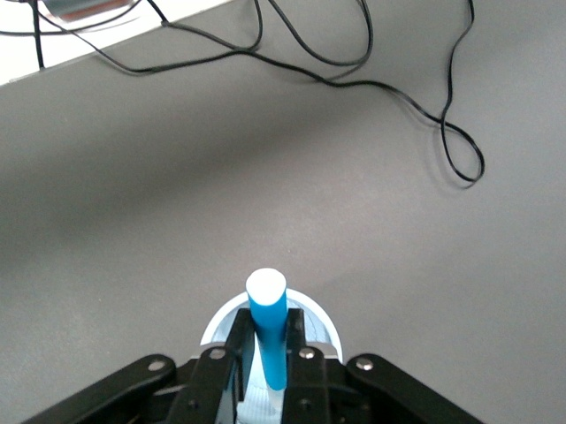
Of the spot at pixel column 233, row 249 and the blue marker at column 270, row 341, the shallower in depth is the blue marker at column 270, row 341.
